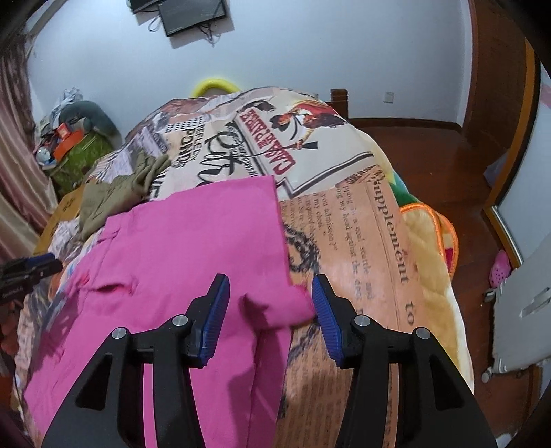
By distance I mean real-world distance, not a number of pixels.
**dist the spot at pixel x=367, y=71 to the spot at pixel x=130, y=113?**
approx 1.772 m

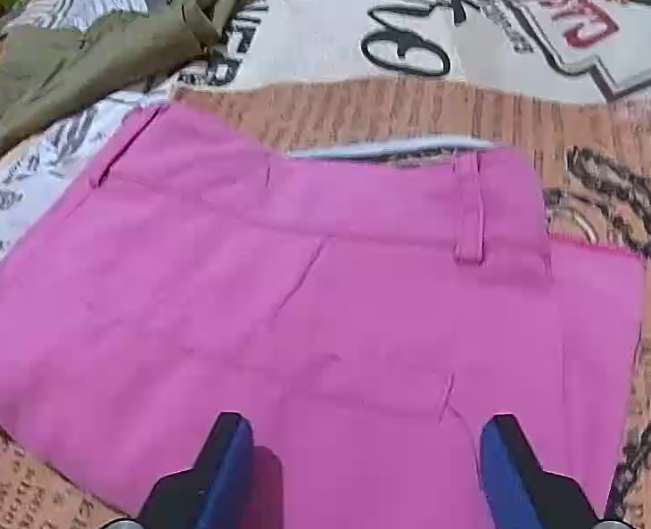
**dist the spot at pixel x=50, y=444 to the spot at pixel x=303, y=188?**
approx 0.136 m

